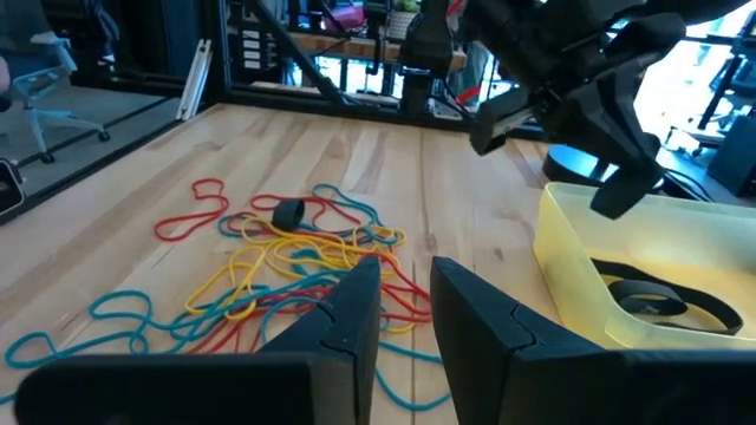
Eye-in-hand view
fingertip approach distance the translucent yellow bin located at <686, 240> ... 25.4 centimetres.
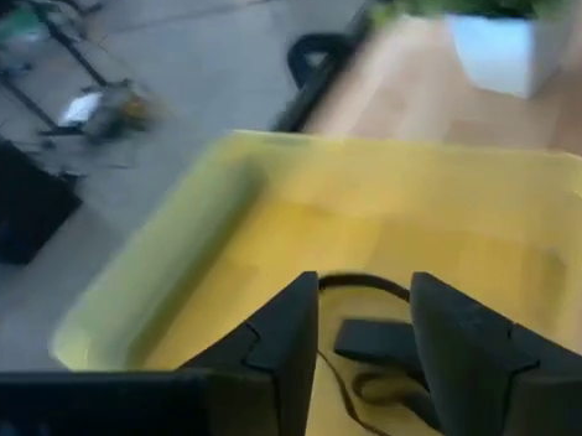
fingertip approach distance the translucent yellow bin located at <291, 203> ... 21.4 centimetres.
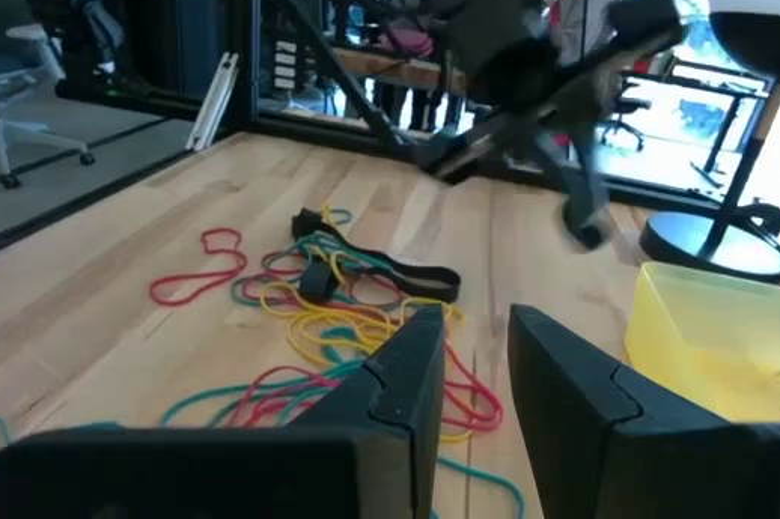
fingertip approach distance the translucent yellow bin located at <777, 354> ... 24.7 centimetres.
